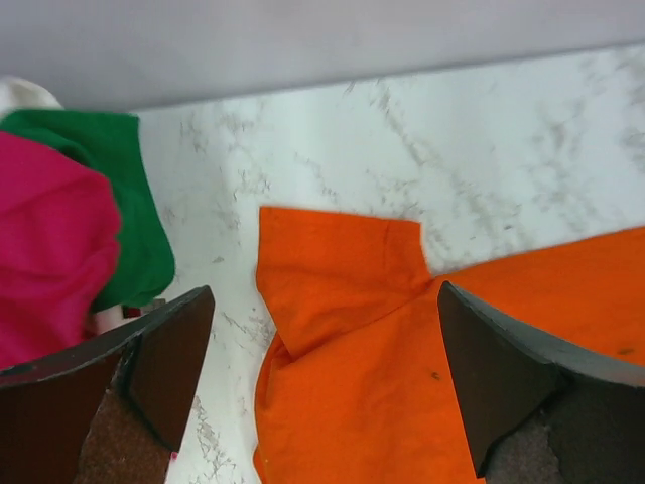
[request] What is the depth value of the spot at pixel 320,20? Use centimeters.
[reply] It's roughly 32.3 cm from the lens.
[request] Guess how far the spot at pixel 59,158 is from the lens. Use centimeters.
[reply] 22.9 cm, roughly.
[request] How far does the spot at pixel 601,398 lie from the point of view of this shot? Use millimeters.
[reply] It's about 60 mm away.
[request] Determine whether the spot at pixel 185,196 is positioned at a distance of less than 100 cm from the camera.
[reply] Yes
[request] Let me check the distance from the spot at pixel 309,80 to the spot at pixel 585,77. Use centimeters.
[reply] Estimated: 28.8 cm.
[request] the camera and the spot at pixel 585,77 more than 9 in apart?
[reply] Yes
